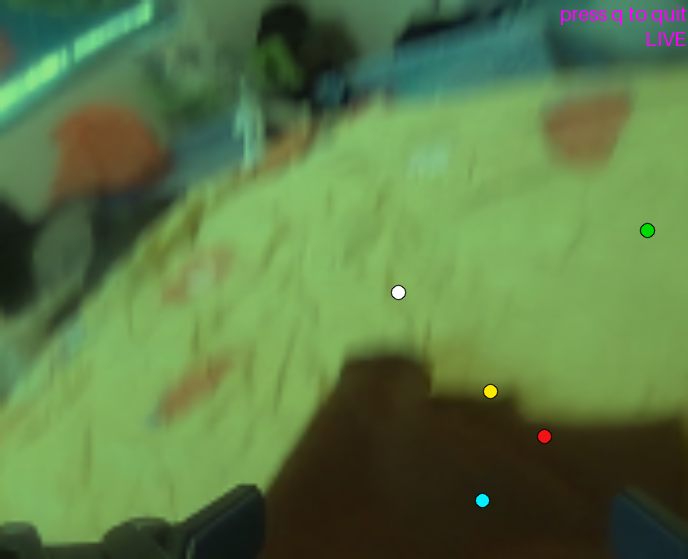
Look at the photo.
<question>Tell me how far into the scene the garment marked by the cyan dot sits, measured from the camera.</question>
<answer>21.3 centimeters</answer>
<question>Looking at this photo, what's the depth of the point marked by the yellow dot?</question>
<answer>27.8 centimeters</answer>
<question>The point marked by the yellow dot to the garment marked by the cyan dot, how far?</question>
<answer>7.4 centimeters</answer>
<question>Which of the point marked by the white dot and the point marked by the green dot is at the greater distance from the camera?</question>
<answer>the point marked by the white dot</answer>
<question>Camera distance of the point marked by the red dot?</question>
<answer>23.4 centimeters</answer>
